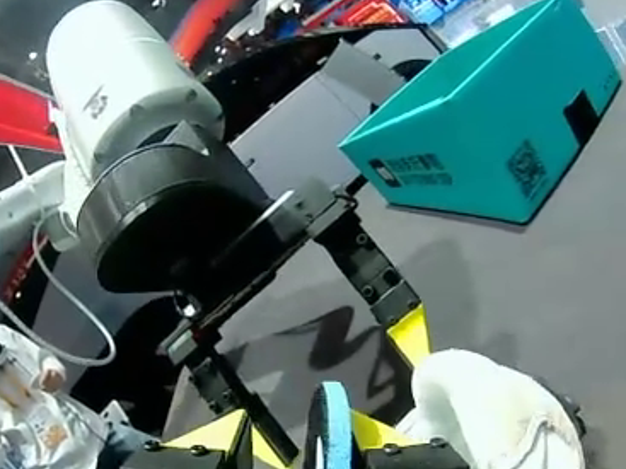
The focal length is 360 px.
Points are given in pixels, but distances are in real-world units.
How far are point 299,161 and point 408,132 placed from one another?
88.10 inches

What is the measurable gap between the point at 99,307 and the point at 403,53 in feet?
10.169

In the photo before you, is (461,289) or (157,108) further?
(461,289)

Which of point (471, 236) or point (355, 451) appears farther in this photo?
point (471, 236)

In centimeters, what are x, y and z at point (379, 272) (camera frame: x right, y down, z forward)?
(3.0, 1.7, 16.3)

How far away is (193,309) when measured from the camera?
193mm

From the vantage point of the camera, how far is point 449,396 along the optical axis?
0.318ft

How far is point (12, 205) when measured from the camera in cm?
44.8

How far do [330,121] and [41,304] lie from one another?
2.639 meters

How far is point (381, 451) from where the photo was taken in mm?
81

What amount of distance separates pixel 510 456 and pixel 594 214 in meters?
0.257

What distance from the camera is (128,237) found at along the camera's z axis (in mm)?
119

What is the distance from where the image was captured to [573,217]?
259 millimetres

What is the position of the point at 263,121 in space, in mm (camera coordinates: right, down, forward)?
(-340, -808, 2479)

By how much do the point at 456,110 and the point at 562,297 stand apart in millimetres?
170

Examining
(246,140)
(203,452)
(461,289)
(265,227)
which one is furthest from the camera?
(246,140)

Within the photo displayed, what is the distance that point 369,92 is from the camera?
2.604 ft

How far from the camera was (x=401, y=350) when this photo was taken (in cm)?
15.3

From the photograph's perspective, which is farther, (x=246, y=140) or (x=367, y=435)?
(x=246, y=140)

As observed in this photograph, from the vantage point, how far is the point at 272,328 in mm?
619

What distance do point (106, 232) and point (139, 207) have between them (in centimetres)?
1.6

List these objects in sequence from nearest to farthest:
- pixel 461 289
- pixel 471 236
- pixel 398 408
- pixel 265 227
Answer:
1. pixel 265 227
2. pixel 398 408
3. pixel 461 289
4. pixel 471 236

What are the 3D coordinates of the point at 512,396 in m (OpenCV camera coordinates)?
(0.059, 0.045, 0.086)
